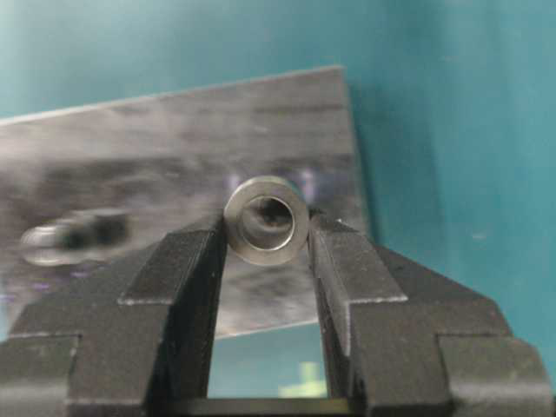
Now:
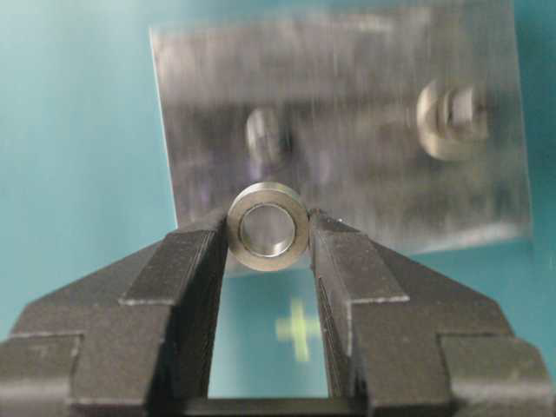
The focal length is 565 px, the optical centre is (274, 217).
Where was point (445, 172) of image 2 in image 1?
hidden
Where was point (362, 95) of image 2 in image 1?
[192, 173]
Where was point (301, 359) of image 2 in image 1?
out of view
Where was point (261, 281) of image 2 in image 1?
hidden
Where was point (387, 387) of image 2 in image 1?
on the gripper
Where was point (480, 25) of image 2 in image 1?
[311, 96]
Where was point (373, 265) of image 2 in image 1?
on the gripper
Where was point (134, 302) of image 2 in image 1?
on the gripper
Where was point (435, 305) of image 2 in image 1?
on the gripper
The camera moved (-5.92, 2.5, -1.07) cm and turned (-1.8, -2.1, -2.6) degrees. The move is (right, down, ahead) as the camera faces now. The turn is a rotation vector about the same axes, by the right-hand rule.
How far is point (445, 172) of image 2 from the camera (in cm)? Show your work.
In image 1: hidden, so can't triangulate
Depth by eye ≈ 23.5 cm
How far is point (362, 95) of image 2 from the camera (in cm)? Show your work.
In image 1: (192, 173)
Lens distortion: small
With the camera's turn undone = (192, 173) rotated by (1.8, 2.1, 2.6) degrees = (215, 152)
Parallax in x = 215 − 362 = -147 px
Pixels from centre = 215 − 274 = -59 px
Depth = (focal length × move right − pixels from centre × move ahead) ÷ parallax = (565 × (-5.92) − (-59) × (-1.07)) ÷ (-147) = (-3344.8 − 63.13) ÷ (-147) = -3407.93 ÷ (-147) = 23.2 cm
